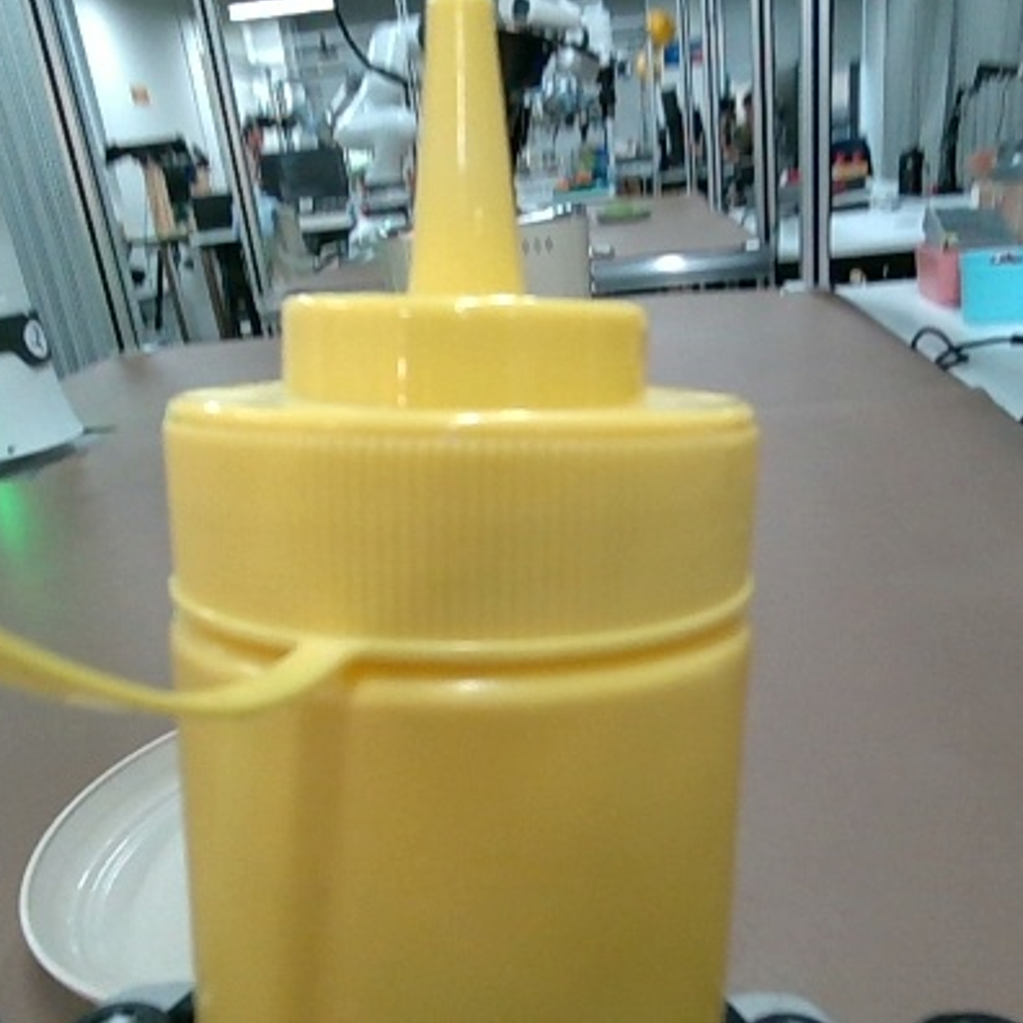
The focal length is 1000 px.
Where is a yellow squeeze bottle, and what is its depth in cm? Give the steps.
Location: (463, 853)
Endpoints: (174, 586), (747, 586)
Size in the image = 747 - 174 = 573 px
True size ≈ 4.9 cm
Distance from the camera = focal length * true size / size in the image = 1000 * 4.9 / 573 = 8.6 cm
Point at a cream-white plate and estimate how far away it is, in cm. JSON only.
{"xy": [107, 889], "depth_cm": 37.3}
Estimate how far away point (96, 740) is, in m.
0.496
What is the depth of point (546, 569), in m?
0.075
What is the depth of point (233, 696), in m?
0.079
